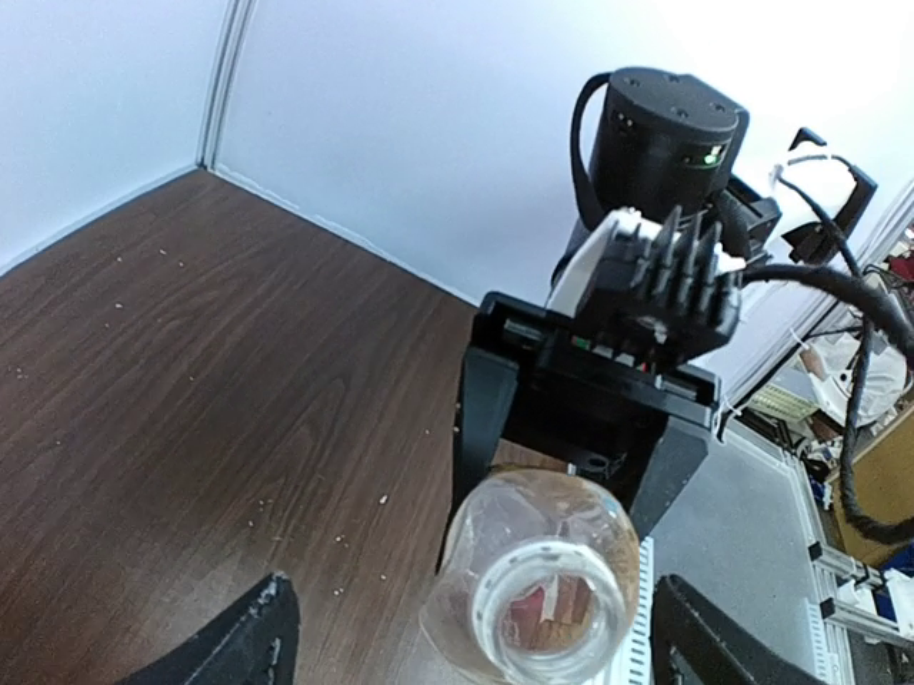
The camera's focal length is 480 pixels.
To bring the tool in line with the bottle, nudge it right.
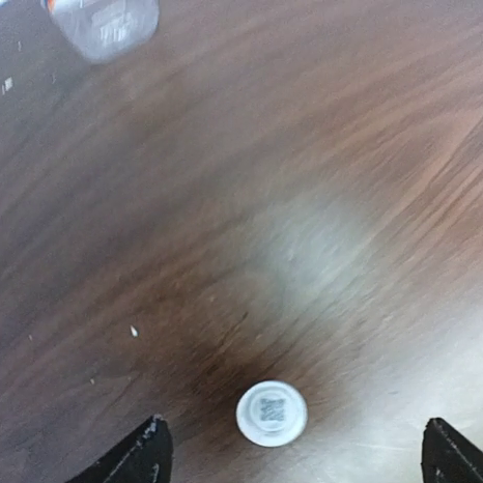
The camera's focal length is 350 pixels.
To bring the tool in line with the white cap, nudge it left.
